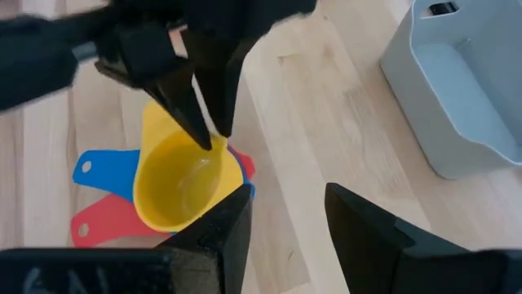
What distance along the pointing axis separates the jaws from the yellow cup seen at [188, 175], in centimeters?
11

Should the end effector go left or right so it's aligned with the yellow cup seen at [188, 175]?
left

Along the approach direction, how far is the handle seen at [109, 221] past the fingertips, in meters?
0.07

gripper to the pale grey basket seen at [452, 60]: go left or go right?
right

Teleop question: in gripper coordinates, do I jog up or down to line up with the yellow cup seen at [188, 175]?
down

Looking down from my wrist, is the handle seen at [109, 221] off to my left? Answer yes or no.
yes

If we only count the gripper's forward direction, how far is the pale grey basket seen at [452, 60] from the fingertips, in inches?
11

